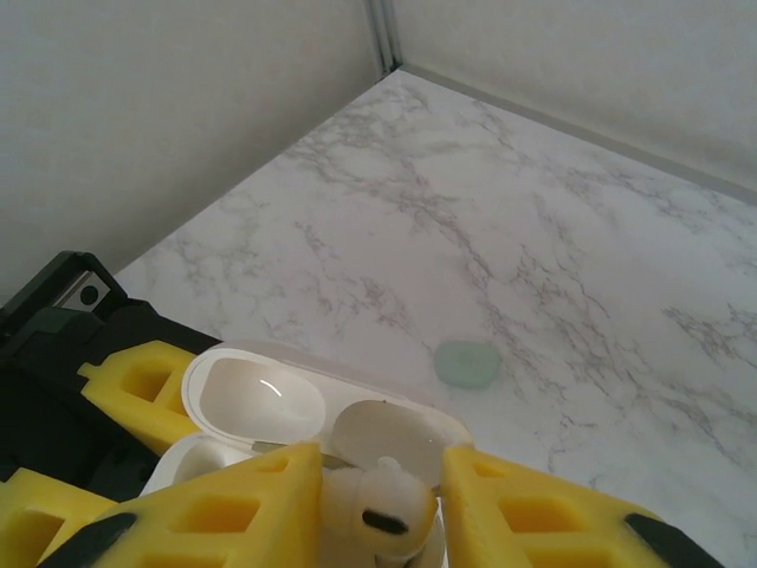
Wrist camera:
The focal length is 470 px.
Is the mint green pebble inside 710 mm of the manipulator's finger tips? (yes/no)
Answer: yes
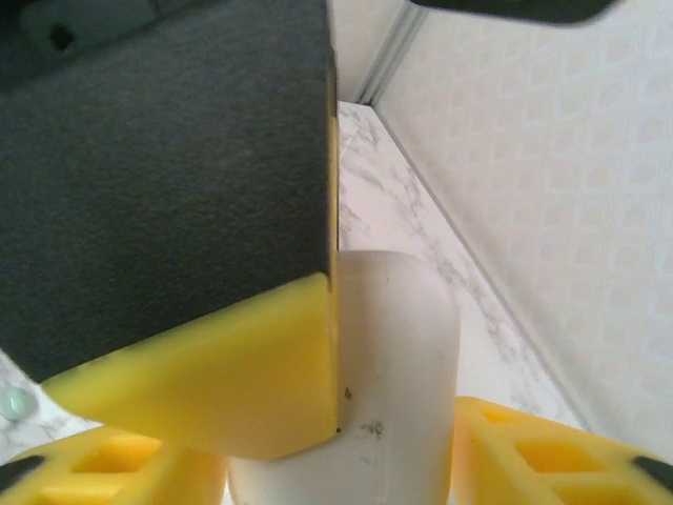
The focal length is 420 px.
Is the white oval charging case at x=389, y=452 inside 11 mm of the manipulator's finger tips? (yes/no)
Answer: no
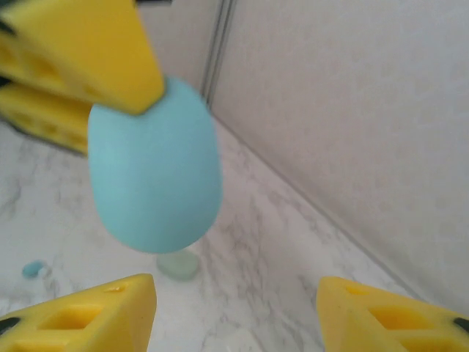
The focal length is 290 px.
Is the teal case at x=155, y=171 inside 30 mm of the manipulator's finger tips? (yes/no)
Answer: no
